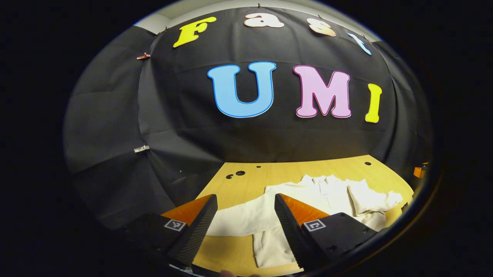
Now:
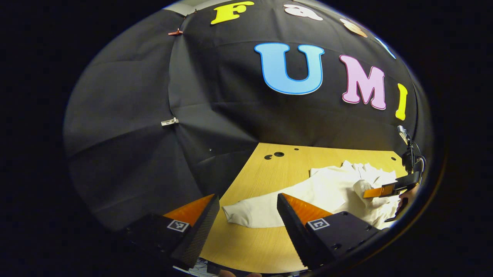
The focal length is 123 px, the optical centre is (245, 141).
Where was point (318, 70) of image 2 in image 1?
[268, 89]
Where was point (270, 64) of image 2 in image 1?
[222, 89]
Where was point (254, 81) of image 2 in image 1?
[210, 106]
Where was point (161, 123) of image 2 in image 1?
[134, 150]
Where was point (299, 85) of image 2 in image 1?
[249, 107]
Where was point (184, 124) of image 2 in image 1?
[155, 150]
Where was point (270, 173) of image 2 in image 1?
[228, 192]
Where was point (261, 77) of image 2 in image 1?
[214, 104]
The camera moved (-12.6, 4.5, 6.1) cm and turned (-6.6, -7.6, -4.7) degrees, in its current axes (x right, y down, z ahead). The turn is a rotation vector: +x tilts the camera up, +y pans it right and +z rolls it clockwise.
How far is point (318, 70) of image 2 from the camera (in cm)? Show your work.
In image 1: (268, 89)
Lens distortion: too large to triangulate
Estimated depth ≈ 38.7 cm
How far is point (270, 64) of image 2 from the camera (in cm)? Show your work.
In image 1: (222, 89)
Lens distortion: too large to triangulate
Estimated depth ≈ 43.9 cm
